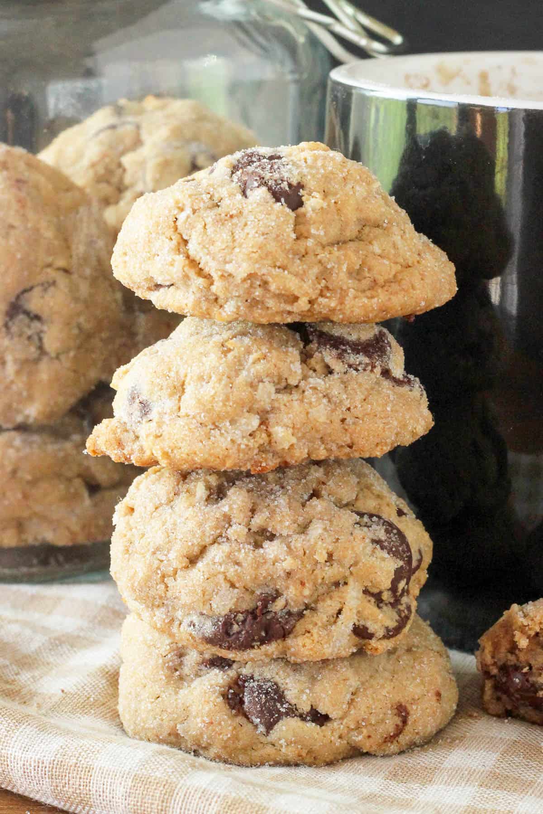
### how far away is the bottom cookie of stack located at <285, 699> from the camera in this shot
As far as I can tell, the bottom cookie of stack located at <285, 699> is 31.6 centimetres from the camera.

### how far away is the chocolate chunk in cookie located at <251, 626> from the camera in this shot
As far as I can tell, the chocolate chunk in cookie located at <251, 626> is 30.6 centimetres from the camera.

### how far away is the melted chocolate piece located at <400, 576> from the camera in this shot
As far as I can tell, the melted chocolate piece located at <400, 576> is 31.8 centimetres from the camera.

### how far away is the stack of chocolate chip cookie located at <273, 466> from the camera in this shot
As far as I can tell, the stack of chocolate chip cookie located at <273, 466> is 30.0 centimetres from the camera.

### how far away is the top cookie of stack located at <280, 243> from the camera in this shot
As far as I can tell, the top cookie of stack located at <280, 243> is 29.2 centimetres from the camera.

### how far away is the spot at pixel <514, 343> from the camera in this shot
As far as I can tell, the spot at pixel <514, 343> is 34.7 centimetres from the camera.

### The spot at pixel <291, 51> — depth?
Seen from the camera, the spot at pixel <291, 51> lies at a depth of 41.9 centimetres.

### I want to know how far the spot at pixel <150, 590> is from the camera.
The spot at pixel <150, 590> sits 31.1 centimetres from the camera.

